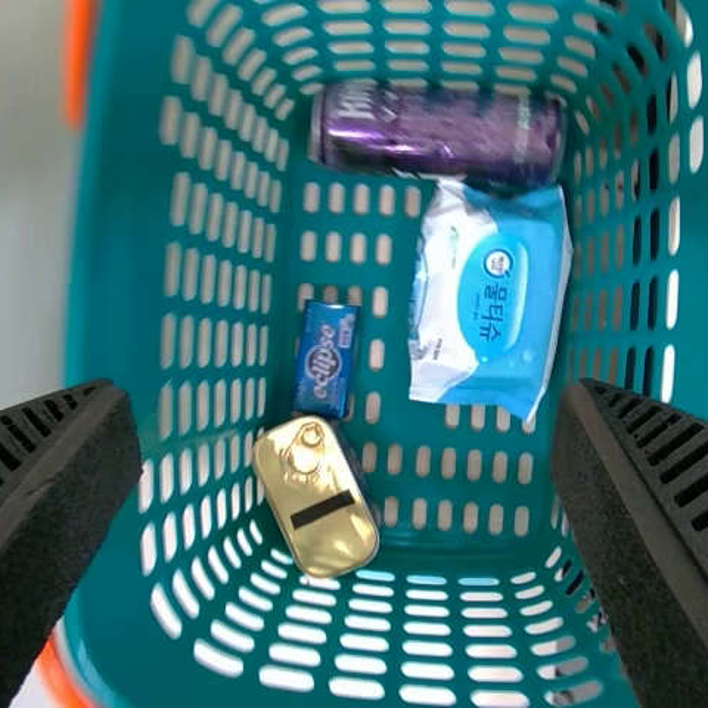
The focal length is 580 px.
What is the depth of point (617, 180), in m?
0.32
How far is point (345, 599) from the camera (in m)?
0.34
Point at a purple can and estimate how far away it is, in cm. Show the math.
Pixel: (437, 132)
Edge pixels: (311, 126), (564, 141)
Apparent span = √((564 − 311)² + (141 − 126)²) = 253 px
Real span ≈ 15.8 cm
Depth = focal length × real span / apparent span = 580 × 15.8 / 253 = 36.2 cm
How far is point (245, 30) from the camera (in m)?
0.30
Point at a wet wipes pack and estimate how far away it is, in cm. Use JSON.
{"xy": [488, 304], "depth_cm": 36.7}
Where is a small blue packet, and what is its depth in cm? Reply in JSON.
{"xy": [328, 359], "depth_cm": 38.5}
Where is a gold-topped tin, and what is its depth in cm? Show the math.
Pixel: (316, 496)
Edge pixels: (283, 423), (349, 573)
Apparent span = √((349 − 283)² + (573 − 423)²) = 164 px
Real span ≈ 10.1 cm
Depth = focal length × real span / apparent span = 580 × 10.1 / 164 = 35.7 cm
